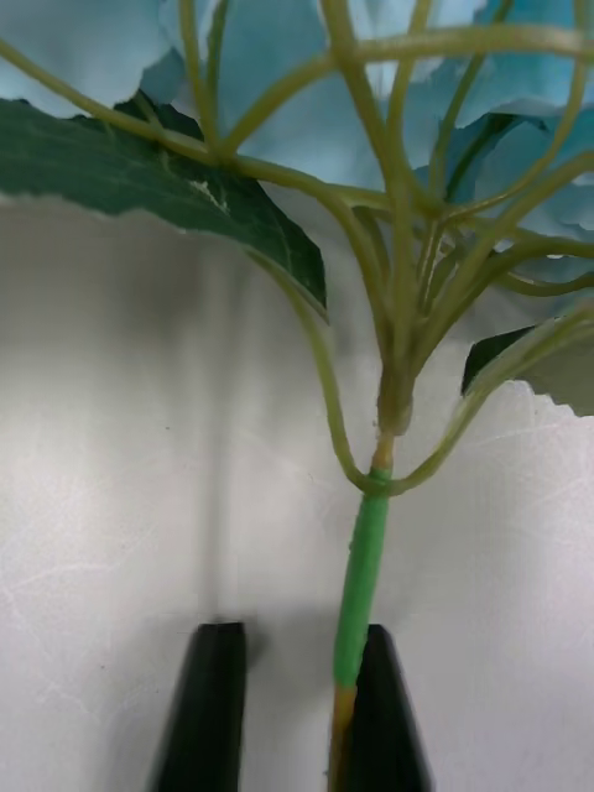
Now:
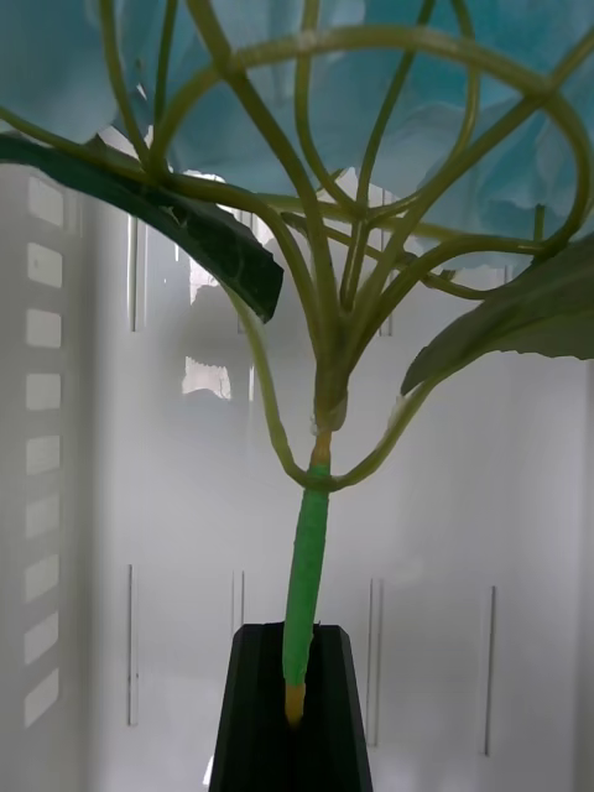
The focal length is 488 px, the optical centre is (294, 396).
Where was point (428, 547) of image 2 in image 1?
out of view
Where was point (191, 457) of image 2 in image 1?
out of view
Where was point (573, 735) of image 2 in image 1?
out of view
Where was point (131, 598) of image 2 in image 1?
out of view
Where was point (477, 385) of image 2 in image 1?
out of view
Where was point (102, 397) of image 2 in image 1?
out of view
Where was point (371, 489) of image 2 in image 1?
out of view
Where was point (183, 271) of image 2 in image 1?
out of view
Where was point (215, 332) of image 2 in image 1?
out of view
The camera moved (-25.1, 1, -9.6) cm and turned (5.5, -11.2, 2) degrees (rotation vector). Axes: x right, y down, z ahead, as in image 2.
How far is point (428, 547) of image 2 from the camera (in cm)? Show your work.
Match in image 1: out of view, so can't triangulate
Estimated depth ≈ 21.3 cm
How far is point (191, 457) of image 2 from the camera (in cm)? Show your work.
Match in image 1: out of view, so can't triangulate
Estimated depth ≈ 22.2 cm
